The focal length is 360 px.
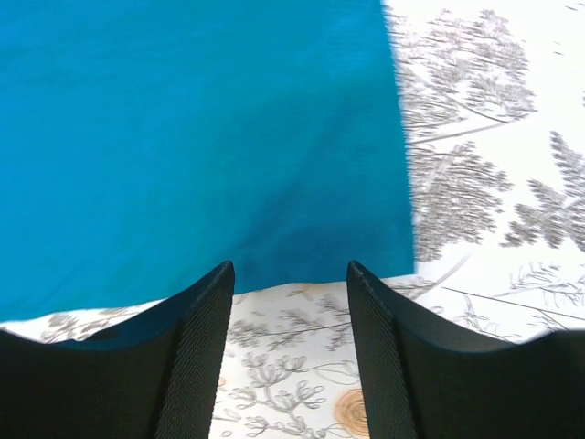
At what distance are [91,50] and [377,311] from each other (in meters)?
0.152

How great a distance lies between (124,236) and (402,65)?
0.490ft

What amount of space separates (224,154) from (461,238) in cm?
11.5

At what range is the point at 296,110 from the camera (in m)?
0.151

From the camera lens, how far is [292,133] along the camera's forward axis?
155 millimetres

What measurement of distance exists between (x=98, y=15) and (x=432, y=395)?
17.4 cm

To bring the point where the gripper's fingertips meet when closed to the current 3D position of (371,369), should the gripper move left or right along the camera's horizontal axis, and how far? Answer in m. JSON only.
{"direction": "right", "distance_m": 0.025}

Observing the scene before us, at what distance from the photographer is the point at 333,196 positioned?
163 mm

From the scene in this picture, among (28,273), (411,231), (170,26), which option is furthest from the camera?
(28,273)

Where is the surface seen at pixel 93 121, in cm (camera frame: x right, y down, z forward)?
(-8.9, -4.6, 15.9)

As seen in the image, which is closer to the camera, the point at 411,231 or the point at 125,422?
the point at 125,422

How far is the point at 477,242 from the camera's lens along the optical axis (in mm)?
166

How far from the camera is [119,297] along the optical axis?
19.1cm

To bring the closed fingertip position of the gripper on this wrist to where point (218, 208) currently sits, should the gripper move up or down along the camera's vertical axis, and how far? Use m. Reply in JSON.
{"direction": "up", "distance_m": 0.026}

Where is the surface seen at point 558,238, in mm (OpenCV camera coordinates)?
(122, 7, 162)

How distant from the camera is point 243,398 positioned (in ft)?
0.687

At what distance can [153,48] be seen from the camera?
14.7cm

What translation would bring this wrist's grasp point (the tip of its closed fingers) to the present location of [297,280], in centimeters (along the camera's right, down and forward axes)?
(0.4, 0.9, 3.0)

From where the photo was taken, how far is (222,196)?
0.547 ft

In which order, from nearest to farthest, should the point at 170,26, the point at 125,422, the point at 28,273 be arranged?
the point at 125,422, the point at 170,26, the point at 28,273

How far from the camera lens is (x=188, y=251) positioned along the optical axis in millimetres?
178

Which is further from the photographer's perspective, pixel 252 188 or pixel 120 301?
pixel 120 301

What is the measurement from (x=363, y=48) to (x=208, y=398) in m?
0.138

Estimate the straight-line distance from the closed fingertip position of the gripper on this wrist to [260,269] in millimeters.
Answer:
33

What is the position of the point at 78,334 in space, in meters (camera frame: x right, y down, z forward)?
(-0.122, 0.063, 0.202)

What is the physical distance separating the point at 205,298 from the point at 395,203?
0.319ft

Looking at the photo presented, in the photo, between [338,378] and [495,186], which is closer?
[495,186]
